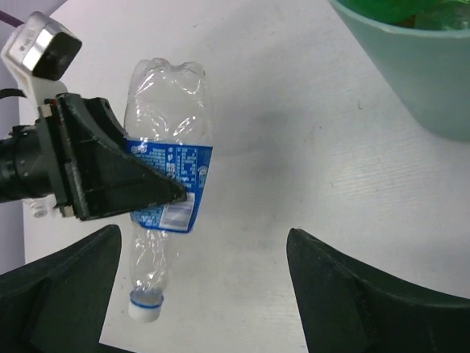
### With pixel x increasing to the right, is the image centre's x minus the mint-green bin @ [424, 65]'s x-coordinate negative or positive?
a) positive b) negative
b)

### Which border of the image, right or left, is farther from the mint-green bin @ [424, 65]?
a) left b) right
a)

